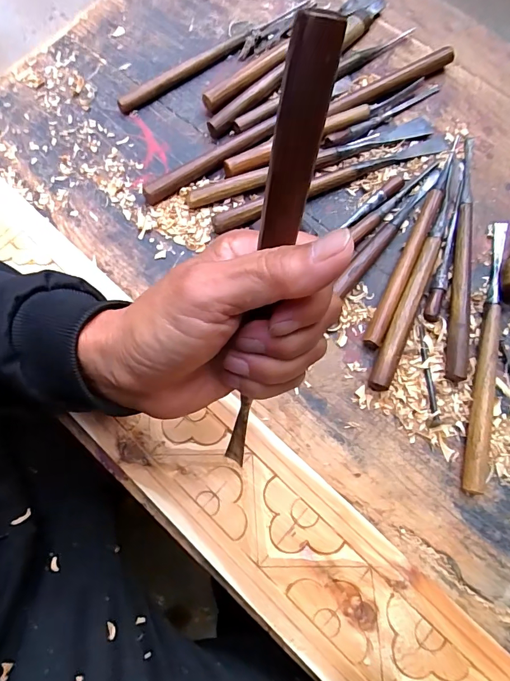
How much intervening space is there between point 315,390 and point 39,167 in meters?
0.358

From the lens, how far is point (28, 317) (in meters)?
0.234

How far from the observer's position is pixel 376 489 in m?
0.330

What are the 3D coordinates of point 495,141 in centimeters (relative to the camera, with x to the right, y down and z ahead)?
(24.8, -20.4, 42.3)

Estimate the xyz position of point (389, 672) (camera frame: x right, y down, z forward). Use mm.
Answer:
(89, 220, 271)

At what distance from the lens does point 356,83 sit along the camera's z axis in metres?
0.438

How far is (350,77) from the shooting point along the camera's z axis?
44.4cm

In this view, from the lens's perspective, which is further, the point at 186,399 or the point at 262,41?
the point at 262,41

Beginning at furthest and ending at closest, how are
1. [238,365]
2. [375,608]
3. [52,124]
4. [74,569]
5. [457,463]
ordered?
[52,124]
[74,569]
[457,463]
[375,608]
[238,365]

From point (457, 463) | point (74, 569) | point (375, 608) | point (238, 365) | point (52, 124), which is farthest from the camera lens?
point (52, 124)

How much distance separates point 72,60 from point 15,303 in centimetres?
38.2

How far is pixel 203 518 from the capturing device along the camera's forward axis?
11.89 inches

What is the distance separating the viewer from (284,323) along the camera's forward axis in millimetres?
186

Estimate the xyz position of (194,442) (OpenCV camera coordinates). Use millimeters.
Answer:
(-46, 78, 314)

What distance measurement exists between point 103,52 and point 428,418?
519 mm

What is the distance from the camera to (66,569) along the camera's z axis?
1.232 ft

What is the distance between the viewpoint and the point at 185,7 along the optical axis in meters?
0.484

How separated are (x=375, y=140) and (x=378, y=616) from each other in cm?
41.7

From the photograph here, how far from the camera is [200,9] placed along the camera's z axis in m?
0.482

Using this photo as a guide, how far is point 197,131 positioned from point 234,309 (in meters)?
0.338

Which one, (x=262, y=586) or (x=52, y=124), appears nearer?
(x=262, y=586)

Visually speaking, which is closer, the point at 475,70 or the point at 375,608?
the point at 375,608

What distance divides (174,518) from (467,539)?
0.746ft
